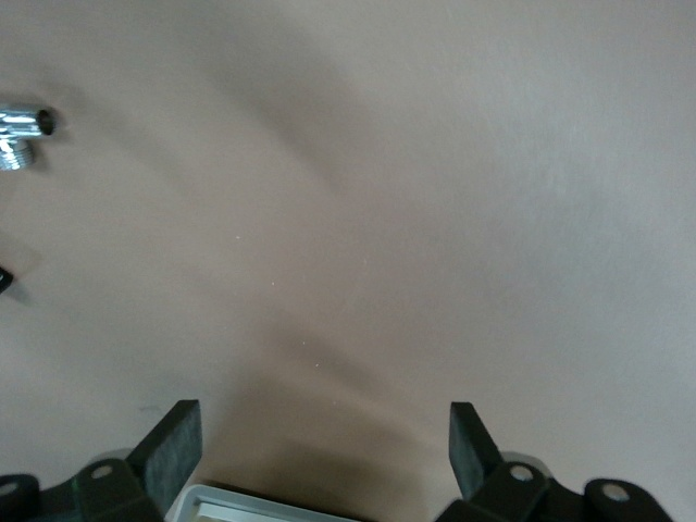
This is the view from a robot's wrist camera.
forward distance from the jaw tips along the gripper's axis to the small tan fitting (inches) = not visible
